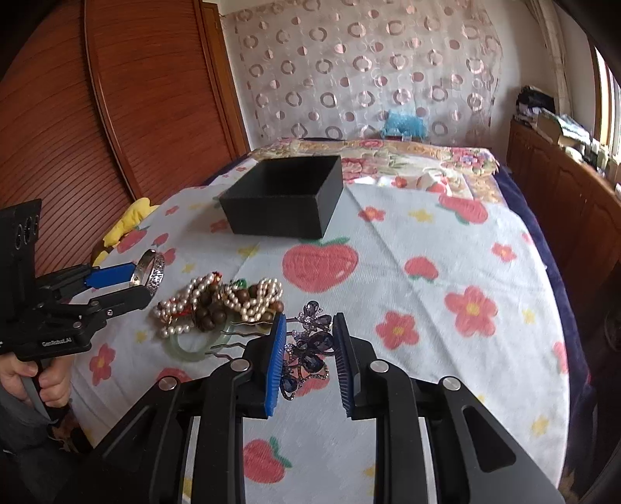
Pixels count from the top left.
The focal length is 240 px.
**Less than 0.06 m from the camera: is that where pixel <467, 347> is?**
No.

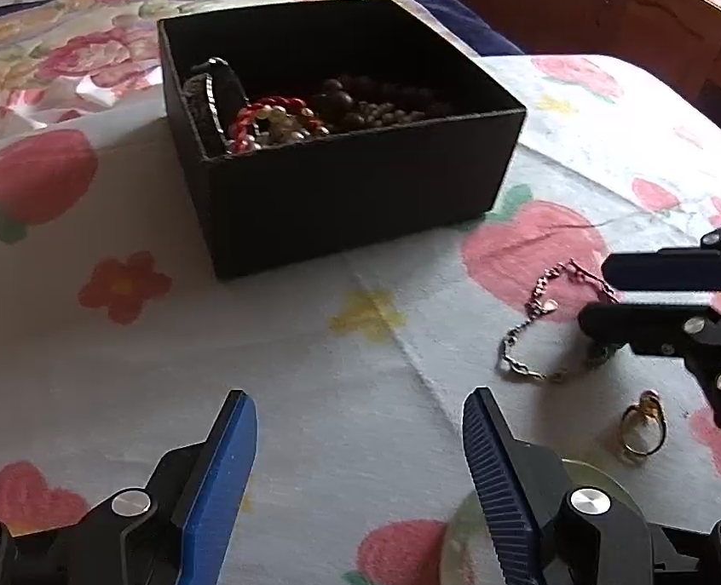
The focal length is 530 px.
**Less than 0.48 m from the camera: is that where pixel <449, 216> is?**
Yes.

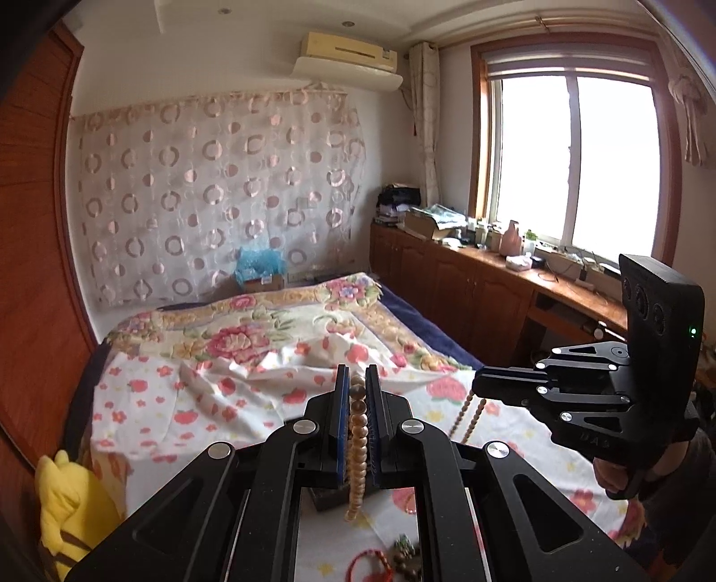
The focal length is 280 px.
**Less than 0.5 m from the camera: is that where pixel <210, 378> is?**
No.

